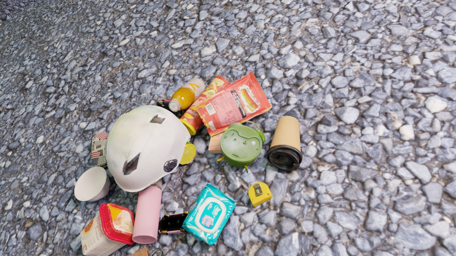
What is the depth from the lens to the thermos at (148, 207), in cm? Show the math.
Opposite edges: (153, 183), (146, 244)
Real span across the view ~ 17.2 cm
Apparent span = sqrt((153 - 146)**2 + (244 - 183)**2) = 61 px
Focal length ~ 330 px
Depth = focal length * real span / apparent span = 330 * 17.2 / 61 = 93.0 cm
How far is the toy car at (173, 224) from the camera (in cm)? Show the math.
Opposite edges: (158, 231), (187, 231)
Real span across the view ~ 7.8 cm
Apparent span = 187 - 158 = 29 px
Depth = focal length * real span / apparent span = 330 * 7.8 / 29 = 88.8 cm
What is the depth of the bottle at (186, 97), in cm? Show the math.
Opposite edges: (170, 110), (201, 79)
Real span across the view ~ 14.6 cm
Apparent span = sqrt((201 - 170)**2 + (110 - 79)**2) = 44 px
Depth = focal length * real span / apparent span = 330 * 14.6 / 44 = 109.5 cm
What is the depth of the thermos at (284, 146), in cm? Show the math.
Opposite edges: (297, 119), (279, 168)
Real span across the view ~ 14.2 cm
Apparent span = sqrt((297 - 279)**2 + (168 - 119)**2) = 52 px
Depth = focal length * real span / apparent span = 330 * 14.2 / 52 = 90.1 cm
